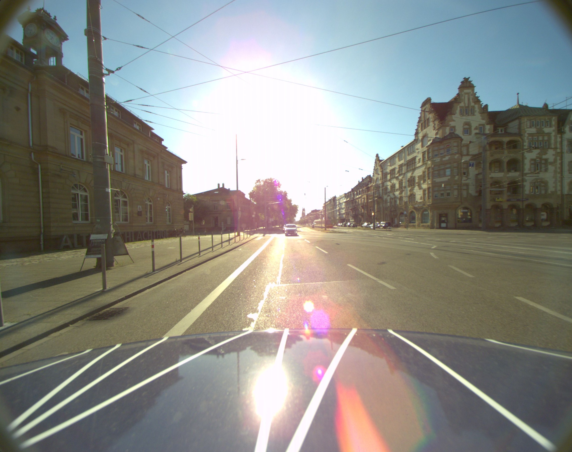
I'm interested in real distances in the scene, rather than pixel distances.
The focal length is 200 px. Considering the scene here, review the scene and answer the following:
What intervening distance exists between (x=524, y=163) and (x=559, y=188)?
9.17 metres

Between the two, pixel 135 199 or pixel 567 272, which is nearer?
pixel 567 272

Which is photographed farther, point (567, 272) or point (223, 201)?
point (223, 201)

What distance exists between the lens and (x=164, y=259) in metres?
9.64

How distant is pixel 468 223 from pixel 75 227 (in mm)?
49922

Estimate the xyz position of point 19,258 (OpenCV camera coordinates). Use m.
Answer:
(-13.14, 1.48, 9.85)

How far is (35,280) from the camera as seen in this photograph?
622cm

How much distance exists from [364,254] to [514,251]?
8035mm

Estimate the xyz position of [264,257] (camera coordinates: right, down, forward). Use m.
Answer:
(-1.23, 1.53, 10.65)

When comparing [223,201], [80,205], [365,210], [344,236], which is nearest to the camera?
[80,205]

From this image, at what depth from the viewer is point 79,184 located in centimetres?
1370

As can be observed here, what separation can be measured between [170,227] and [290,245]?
17232 mm

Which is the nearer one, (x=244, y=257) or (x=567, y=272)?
(x=567, y=272)

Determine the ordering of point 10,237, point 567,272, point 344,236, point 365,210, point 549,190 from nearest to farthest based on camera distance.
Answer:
point 567,272 → point 10,237 → point 344,236 → point 549,190 → point 365,210

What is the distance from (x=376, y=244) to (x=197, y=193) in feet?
172

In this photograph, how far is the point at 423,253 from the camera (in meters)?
10.4

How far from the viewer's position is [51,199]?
1207cm

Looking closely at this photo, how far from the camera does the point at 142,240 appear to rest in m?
18.7

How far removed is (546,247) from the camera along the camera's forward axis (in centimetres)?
1169

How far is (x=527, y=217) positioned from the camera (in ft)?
114

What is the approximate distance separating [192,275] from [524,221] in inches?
2040

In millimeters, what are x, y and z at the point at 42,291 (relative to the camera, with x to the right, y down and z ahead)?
(-6361, 1642, 5213)

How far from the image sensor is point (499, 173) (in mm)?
32199
